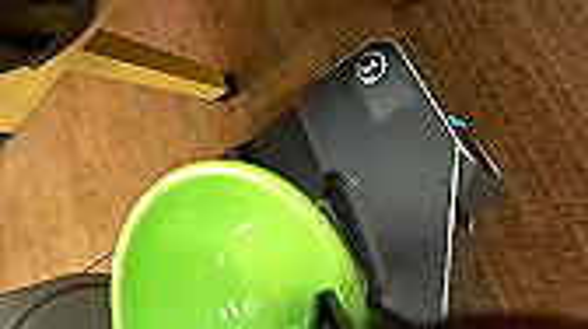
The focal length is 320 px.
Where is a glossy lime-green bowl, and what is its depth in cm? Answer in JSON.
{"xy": [232, 250], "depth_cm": 16.9}
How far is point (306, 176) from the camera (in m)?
0.64
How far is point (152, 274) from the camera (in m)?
0.15
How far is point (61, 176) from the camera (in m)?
1.91
